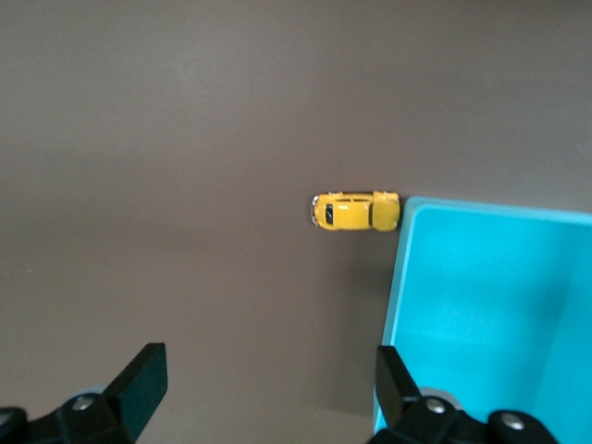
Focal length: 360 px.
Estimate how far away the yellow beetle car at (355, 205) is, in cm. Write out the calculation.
Real size: about 4.7 cm
Opposite edges: (355, 192), (355, 229)
Apparent size = 229 - 192 = 37 px
Distance = focal length * real size / apparent size = 360 * 4.7 / 37 = 45.7 cm
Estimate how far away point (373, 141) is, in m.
0.44
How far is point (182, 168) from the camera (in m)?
0.48
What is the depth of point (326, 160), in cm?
45.5
